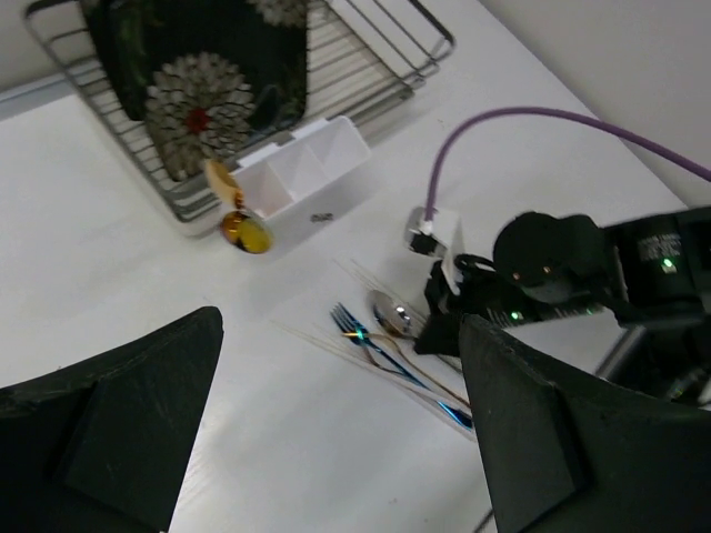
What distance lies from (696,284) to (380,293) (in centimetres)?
31.8

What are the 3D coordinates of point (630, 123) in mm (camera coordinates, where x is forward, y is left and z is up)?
(751, -478, 255)

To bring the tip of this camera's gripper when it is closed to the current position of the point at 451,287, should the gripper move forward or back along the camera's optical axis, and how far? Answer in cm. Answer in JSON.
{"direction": "forward", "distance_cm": 24.7}

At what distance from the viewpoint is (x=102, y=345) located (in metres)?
0.442

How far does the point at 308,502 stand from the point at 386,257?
29.5 centimetres

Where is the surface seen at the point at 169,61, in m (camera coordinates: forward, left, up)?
(0.386, 0.166, 0.187)

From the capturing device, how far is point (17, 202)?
1.551ft

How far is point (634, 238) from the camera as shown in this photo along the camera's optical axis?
0.334 metres

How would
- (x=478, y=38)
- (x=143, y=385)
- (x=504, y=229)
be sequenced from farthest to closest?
(x=478, y=38)
(x=504, y=229)
(x=143, y=385)

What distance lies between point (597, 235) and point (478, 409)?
0.234 meters

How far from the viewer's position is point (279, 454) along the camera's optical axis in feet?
1.466

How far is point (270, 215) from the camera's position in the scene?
39.5 centimetres

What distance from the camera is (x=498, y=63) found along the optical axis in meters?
0.765

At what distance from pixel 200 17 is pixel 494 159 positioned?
0.465 m

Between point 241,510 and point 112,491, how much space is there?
1.277 ft

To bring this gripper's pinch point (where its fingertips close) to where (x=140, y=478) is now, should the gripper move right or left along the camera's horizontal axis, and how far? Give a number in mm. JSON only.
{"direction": "left", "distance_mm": 42}

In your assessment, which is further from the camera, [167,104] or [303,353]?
[303,353]

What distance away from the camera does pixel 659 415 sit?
61 mm

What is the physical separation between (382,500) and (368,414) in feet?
0.287

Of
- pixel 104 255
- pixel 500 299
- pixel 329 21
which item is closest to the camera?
pixel 500 299

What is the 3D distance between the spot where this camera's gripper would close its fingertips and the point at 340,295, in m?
0.380

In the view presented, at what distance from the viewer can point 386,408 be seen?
49.2 centimetres

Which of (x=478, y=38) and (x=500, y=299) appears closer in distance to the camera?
(x=500, y=299)

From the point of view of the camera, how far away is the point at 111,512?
8.6 cm

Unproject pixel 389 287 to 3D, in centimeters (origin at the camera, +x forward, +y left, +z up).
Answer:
(55.0, -4.2, -2.1)

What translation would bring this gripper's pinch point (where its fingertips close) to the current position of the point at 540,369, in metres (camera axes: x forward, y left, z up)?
(-0.057, -0.045, -0.004)

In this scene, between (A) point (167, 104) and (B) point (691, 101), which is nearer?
(A) point (167, 104)
